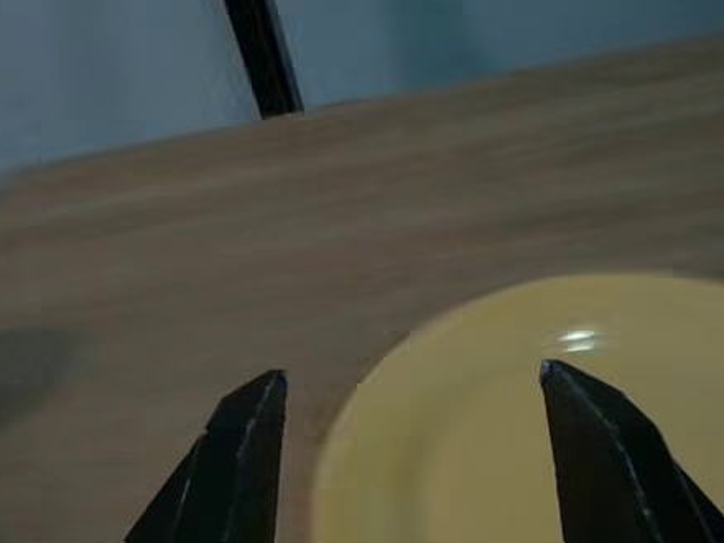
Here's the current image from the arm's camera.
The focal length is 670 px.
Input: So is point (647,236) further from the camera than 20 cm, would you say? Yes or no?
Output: Yes.
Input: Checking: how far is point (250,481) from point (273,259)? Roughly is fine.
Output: Roughly 33 cm.
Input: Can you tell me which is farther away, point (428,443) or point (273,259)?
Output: Point (273,259).
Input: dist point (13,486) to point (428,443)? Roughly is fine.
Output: Roughly 18 cm.
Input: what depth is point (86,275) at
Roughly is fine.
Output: Roughly 44 cm.
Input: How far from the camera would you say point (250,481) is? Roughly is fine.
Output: Roughly 8 cm.
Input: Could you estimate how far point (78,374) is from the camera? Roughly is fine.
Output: Roughly 35 cm.
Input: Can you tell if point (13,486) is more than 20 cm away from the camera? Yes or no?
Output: Yes.
